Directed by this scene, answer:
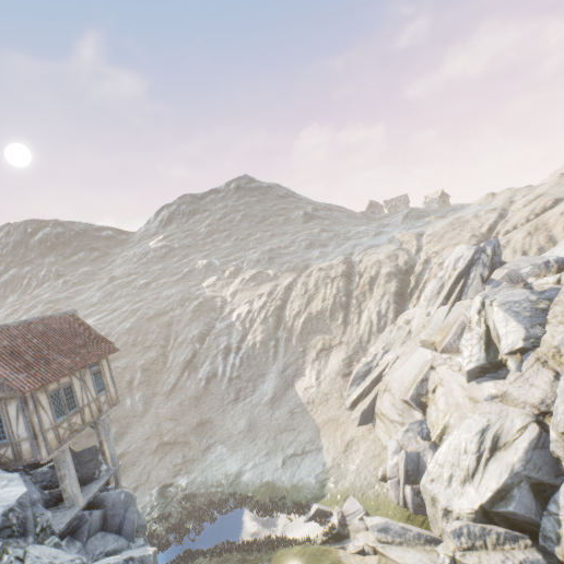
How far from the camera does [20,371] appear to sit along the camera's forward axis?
1434 centimetres

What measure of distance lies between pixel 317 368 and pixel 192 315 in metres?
25.5

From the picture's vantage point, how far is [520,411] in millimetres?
17151

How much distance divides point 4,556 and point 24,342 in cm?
991

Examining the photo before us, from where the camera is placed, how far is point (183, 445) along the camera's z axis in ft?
103

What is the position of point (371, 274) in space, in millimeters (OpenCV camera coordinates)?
(11471, -841, 46689)

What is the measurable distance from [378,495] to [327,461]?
16.4ft

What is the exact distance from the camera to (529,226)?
37.6 meters

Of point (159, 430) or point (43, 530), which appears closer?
point (43, 530)

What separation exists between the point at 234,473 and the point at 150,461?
8.63 meters

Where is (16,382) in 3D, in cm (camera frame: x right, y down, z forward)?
(-1095, 415, 1368)

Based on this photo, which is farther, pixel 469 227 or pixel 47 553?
pixel 469 227

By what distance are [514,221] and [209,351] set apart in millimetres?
39444

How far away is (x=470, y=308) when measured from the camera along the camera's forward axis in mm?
23539

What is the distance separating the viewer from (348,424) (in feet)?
92.4

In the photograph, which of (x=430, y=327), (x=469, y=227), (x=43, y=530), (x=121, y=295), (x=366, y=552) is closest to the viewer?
(x=43, y=530)

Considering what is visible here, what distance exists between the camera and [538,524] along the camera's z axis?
14.0 meters

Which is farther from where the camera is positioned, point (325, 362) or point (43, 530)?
point (325, 362)

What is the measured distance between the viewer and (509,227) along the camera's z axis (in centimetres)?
4110

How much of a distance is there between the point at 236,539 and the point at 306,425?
35.5ft

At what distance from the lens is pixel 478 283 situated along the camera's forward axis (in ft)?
84.0

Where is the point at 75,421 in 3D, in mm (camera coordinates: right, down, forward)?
(-10067, 6816, 16342)

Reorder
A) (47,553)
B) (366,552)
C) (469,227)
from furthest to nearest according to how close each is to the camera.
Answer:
(469,227)
(366,552)
(47,553)
